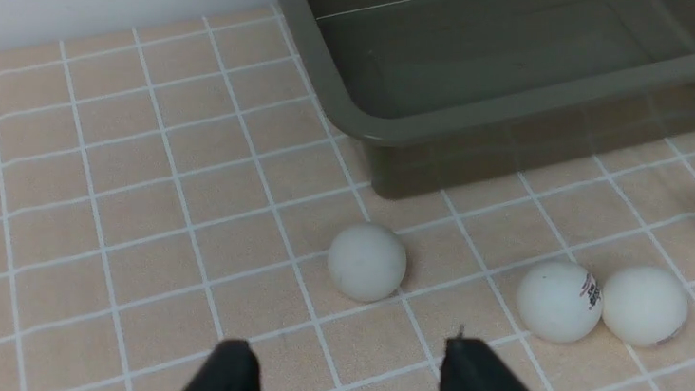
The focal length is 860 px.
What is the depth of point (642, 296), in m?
0.41
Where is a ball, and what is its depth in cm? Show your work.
Pixel: (558, 298)
Edge pixels: (516, 301), (602, 301)
Size in the image = 602 − 516 = 86 px
Real size ≈ 3.9 cm
Depth = focal length × real size ÷ size in the image = 860 × 3.9 ÷ 86 = 39.0 cm
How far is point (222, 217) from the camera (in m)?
0.48
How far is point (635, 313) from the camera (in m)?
0.41
